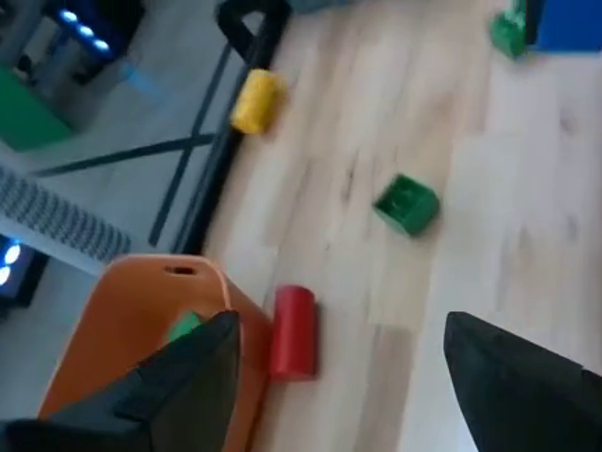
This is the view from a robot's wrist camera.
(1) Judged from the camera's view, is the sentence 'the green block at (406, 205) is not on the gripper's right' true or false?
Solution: False.
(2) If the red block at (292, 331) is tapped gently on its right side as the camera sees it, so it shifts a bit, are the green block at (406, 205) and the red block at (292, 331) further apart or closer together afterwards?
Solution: Further apart.
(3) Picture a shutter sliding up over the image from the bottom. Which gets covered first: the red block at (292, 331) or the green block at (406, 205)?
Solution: The red block.
